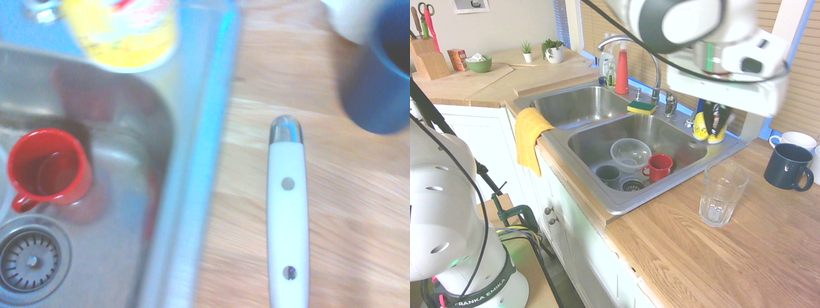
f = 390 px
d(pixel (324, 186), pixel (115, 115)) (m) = 0.267
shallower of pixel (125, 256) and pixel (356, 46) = pixel (356, 46)
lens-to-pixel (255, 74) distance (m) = 0.397
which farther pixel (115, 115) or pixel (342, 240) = pixel (115, 115)
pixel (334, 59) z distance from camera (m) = 0.405
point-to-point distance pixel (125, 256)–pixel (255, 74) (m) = 0.293
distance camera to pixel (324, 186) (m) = 0.359
